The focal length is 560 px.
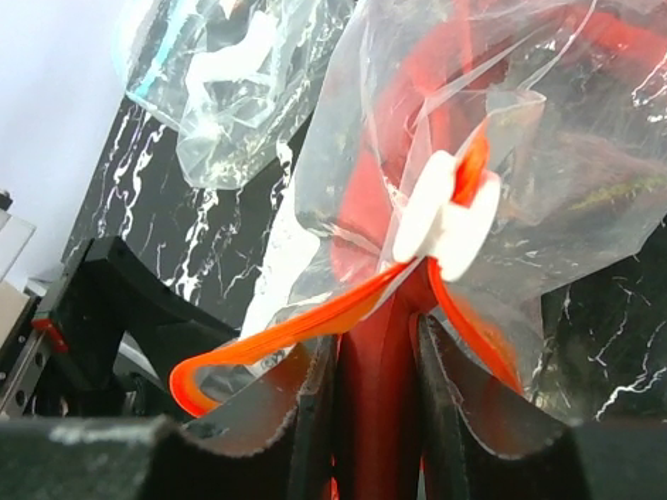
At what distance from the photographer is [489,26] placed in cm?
16.6

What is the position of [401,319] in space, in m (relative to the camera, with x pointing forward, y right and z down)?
(0.128, 0.016, 0.016)

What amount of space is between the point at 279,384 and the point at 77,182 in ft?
2.370

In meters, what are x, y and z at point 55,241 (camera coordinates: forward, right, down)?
(0.738, -0.352, -0.011)

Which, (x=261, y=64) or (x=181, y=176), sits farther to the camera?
(x=181, y=176)

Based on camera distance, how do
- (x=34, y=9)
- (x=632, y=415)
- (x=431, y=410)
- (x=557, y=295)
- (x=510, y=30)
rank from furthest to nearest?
(x=34, y=9), (x=557, y=295), (x=632, y=415), (x=510, y=30), (x=431, y=410)

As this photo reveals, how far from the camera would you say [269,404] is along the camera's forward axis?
8.8 cm

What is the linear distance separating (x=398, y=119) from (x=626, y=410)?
0.197m

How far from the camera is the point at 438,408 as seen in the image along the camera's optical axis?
87mm

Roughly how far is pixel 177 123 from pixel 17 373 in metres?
0.353

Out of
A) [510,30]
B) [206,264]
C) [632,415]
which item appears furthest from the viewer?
[206,264]

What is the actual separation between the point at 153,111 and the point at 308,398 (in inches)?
20.55

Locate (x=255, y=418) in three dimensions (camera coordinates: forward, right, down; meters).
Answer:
(0.082, -0.011, 0.025)

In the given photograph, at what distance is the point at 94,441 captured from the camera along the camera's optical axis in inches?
1.38

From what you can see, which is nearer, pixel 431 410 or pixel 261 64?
pixel 431 410

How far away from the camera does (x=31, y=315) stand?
24.5 cm

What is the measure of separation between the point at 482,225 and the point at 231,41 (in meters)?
0.483

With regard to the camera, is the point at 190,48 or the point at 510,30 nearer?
the point at 510,30

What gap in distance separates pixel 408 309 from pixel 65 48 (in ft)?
2.308

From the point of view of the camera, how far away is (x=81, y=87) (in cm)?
71.5

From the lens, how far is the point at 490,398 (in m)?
0.087

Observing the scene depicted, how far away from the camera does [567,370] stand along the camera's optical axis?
28.8 cm

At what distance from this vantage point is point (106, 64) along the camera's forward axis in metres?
0.729
